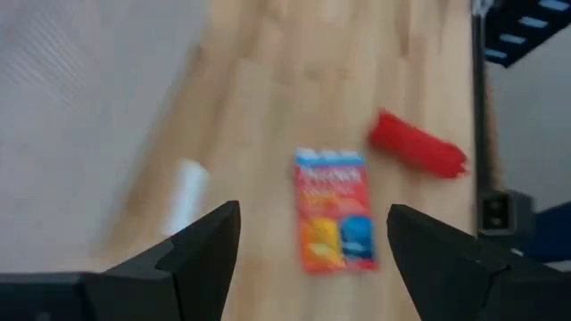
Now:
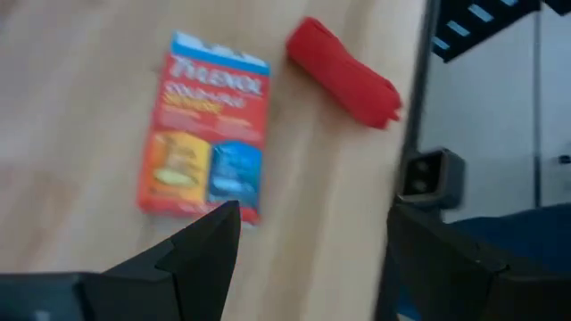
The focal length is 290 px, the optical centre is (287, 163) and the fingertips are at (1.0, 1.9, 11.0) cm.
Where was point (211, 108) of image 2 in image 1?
[330, 196]
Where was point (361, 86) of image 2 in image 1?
[431, 155]
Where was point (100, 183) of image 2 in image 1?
[276, 258]
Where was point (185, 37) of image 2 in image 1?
[303, 152]
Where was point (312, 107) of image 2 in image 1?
[396, 175]
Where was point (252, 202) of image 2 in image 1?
[370, 255]
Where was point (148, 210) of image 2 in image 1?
[309, 272]
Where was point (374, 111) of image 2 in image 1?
[444, 169]
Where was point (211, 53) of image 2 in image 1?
[321, 159]
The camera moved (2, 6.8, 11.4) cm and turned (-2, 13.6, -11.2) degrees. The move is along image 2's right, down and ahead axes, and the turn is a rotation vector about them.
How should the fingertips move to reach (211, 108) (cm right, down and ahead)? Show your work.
Match in image 1: (330, 196)
Lens distortion: small
Without the rotation = (330, 196) rotated by (2, -13.6, 11.2) degrees = (255, 187)
Parallax in y = 187 - 108 = 79 px
Pixels from centre = 187 - 163 = 24 px
Depth = (focal length * move down - pixels from centre * move ahead) / parallax = (290 * 6.8 - 24 * 11.4) / 79 = (1972 - 273.6) / 79 = 1698.4 / 79 = 21.5 cm
Right of the camera = (x - centre x) * depth / focal length = (211 - 287) * 21.5 / 290 = -5.6 cm
Down from the camera = (y - centre y) * depth / focal length = (108 - 163) * 21.5 / 290 = -4.1 cm
From the fingertips = (right, down, depth) - fingertips = (-5.6, -4.1, 21.5) - (1.0, 1.9, 11.0) = (-6.6, -6.0, 10.5) cm
Would closing now pinch that exact spot? no
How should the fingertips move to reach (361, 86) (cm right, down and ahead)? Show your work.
Match in image 1: (431, 155)
Lens distortion: small
Without the rotation = (431, 155) rotated by (2, -13.6, 11.2) degrees = (353, 165)
Parallax in y = 165 - 86 = 79 px
Pixels from centre = 165 - 163 = 2 px
Depth = (focal length * move down - pixels from centre * move ahead) / parallax = (290 * 6.8 - 2 * 11.4) / 79 = (1972 - 22.8) / 79 = 1949.2 / 79 = 24.7 cm
Right of the camera = (x - centre x) * depth / focal length = (361 - 287) * 24.7 / 290 = 6.3 cm
Down from the camera = (y - centre y) * depth / focal length = (86 - 163) * 24.7 / 290 = -6.6 cm
From the fingertips = (right, down, depth) - fingertips = (6.3, -6.6, 24.7) - (1.0, 1.9, 11.0) = (5.3, -8.5, 13.7) cm
Would closing now pinch that exact spot? no
